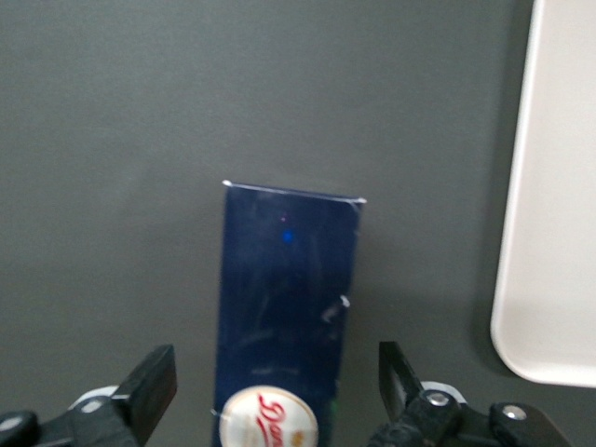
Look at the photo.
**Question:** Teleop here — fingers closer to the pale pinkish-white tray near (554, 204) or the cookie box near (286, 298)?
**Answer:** Weighing the pale pinkish-white tray near (554, 204) against the cookie box near (286, 298), the one closer to the hand is the cookie box.

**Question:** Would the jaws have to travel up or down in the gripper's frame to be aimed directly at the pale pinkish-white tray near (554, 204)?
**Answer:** For pointing at the pale pinkish-white tray near (554, 204), the required vertical shift in the gripper's own frame is up.

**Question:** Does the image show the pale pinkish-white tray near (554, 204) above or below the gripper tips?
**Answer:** In the image, the pale pinkish-white tray near (554, 204) is above the gripper tips.

